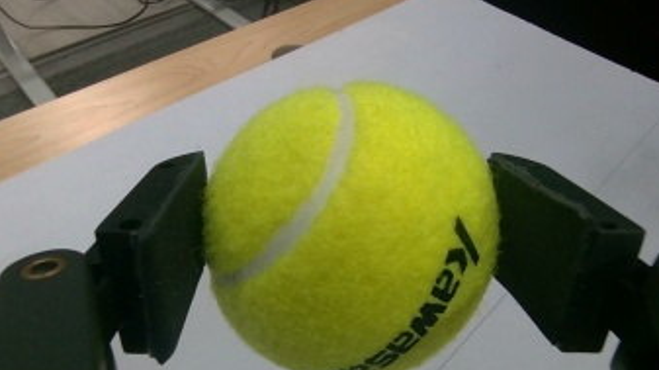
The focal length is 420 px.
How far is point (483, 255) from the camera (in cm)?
9.0
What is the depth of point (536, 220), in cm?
8.8
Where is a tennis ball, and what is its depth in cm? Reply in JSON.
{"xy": [351, 216], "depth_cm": 7.7}
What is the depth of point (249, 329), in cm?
9.3
